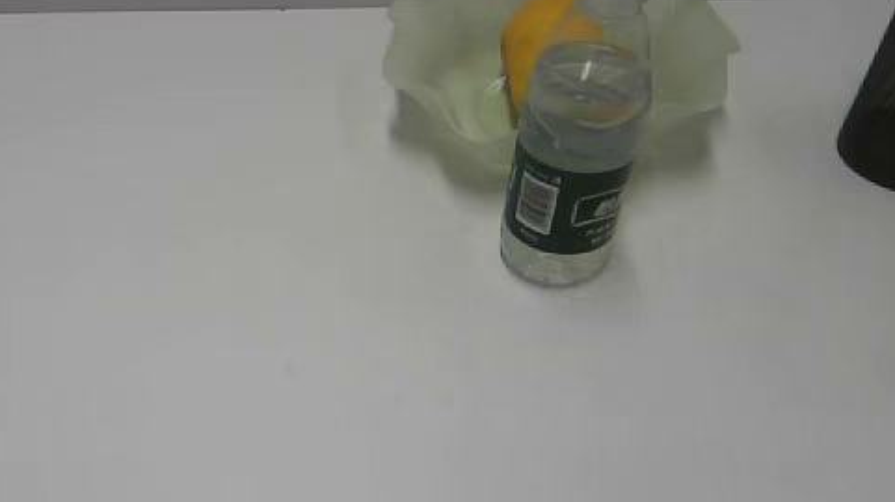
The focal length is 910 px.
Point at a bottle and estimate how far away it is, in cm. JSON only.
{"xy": [585, 112], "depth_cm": 41.2}
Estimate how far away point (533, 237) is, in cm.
46.4
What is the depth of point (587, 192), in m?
0.437
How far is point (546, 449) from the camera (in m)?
0.415
